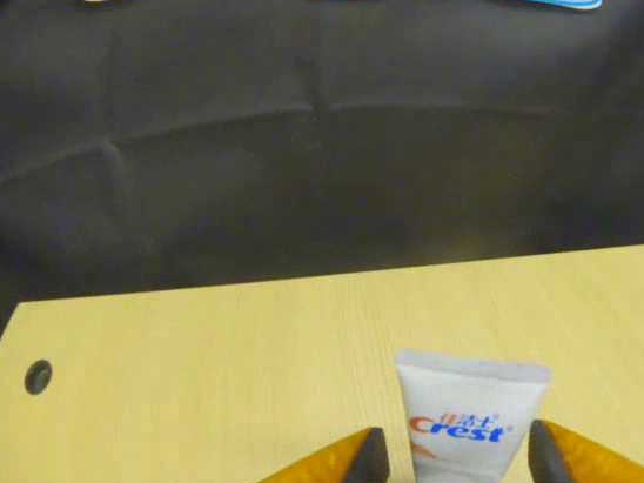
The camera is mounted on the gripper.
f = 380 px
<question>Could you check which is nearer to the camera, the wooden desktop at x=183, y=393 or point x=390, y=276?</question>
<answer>It's the wooden desktop at x=183, y=393.</answer>
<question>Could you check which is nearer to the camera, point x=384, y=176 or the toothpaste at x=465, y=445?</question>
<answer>It's the toothpaste at x=465, y=445.</answer>
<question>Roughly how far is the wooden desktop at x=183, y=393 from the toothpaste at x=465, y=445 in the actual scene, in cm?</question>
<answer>I'd say 26.5 centimeters.</answer>
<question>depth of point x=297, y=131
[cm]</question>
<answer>Around 40.1 centimeters.</answer>
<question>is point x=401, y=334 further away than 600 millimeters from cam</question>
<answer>no</answer>
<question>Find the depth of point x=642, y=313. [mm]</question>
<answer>It's 266 millimeters away.</answer>
